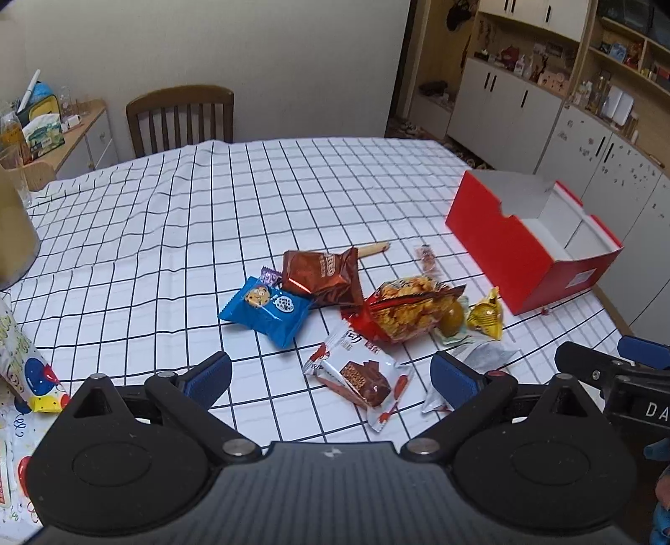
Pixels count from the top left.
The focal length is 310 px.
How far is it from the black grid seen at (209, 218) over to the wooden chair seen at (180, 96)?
Around 83.1 cm

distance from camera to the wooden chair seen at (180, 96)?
Around 90.1 cm

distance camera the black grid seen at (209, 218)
Around 43.4 cm

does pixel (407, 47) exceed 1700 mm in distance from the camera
Yes

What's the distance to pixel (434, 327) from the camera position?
Around 33.5 cm

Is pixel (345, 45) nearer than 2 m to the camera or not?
Yes

